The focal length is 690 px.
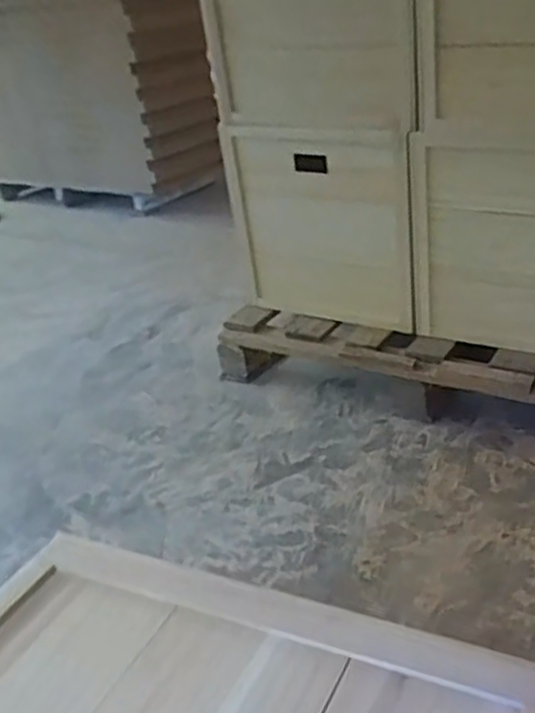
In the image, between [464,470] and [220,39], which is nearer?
[464,470]

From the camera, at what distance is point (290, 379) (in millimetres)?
1920

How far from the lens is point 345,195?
1684 mm

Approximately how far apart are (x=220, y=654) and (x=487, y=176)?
1224mm

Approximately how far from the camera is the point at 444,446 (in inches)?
60.19

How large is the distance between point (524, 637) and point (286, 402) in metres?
0.917

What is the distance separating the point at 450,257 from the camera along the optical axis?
5.308ft

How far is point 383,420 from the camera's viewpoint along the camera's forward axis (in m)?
1.647

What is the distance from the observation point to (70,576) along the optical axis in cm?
61.4

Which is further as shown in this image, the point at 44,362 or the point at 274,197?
the point at 44,362

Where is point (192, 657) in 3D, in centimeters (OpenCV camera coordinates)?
(-5.7, 22.8, 51.4)

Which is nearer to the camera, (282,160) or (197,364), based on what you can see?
(282,160)

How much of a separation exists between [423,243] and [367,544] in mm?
734

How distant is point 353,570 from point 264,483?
0.356m

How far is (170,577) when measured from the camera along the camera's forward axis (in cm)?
58.1

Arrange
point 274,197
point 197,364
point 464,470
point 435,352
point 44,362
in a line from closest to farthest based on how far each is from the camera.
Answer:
point 464,470, point 435,352, point 274,197, point 197,364, point 44,362

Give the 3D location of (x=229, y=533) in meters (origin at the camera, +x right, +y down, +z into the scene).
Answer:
(-0.073, 0.350, 1.365)

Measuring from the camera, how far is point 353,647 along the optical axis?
1.609ft

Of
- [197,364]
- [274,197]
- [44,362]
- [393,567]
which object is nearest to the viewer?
[393,567]

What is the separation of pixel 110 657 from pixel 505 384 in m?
1.156

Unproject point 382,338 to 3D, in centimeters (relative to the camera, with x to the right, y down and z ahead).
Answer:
(29.0, -4.4, 173.7)

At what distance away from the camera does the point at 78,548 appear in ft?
2.083

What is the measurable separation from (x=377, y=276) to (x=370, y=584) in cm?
81.6
